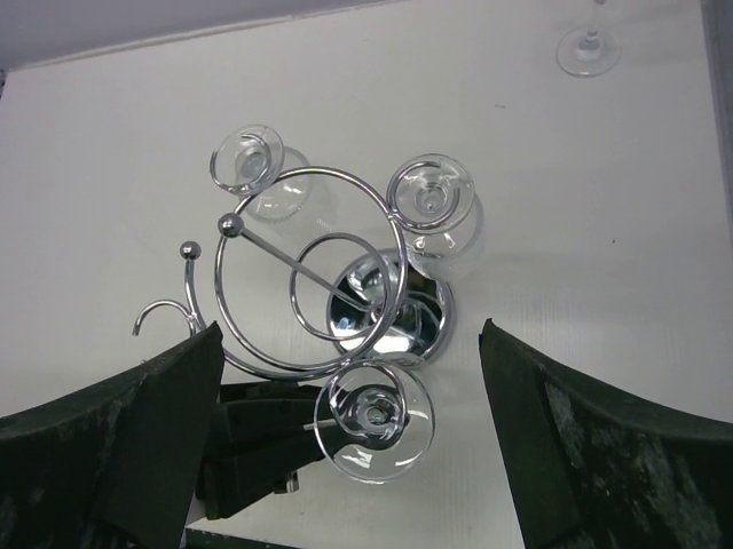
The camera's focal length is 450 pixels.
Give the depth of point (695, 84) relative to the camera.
48.7 centimeters
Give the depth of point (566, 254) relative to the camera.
48.1 centimeters
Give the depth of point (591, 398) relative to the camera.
8.6 centimeters
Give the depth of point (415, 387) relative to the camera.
26.6 centimeters
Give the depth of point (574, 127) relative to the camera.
51.2 centimeters
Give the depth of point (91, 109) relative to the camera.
74.5 centimeters
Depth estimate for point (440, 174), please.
29.2 centimeters
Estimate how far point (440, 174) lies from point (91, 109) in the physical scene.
71.8 centimeters
